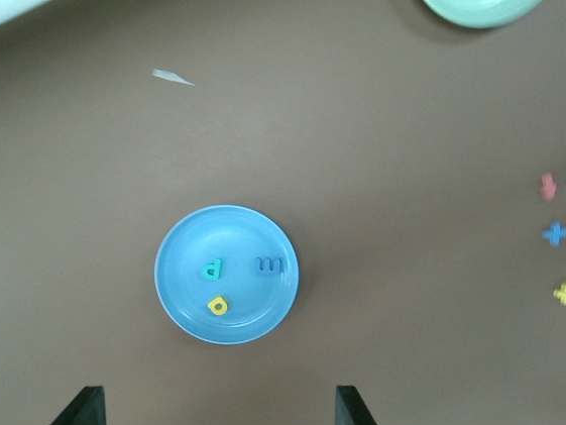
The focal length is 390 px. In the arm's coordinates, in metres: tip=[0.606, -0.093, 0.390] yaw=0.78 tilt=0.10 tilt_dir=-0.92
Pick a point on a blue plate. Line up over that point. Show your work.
Blue plate: pixel (223, 238)
Going straight down, the gripper lands at: (242, 238)
Error right in the picture ≈ -0.027 m
Error up in the picture ≈ 0.000 m
Picture right, in the arm's axes = (cos(yaw), sin(yaw)) = (cos(0.78), sin(0.78)) = (0.711, 0.703)
Picture up, in the arm's axes = (-sin(yaw), cos(yaw)) = (-0.703, 0.711)
Move = error right × picture right + error up × picture up = -0.027 × (0.711, 0.703) + 0.000 × (-0.703, 0.711) = (-0.019, -0.019) m
New position = tip + move = (0.606, -0.093) + (-0.019, -0.019) = (0.587, -0.112) m
Distance to move = √((-0.019)² + (-0.019)²) = 0.027 m
Lined up before moving (within 0.02 m)? 0.027 ≥ 0.02, so no
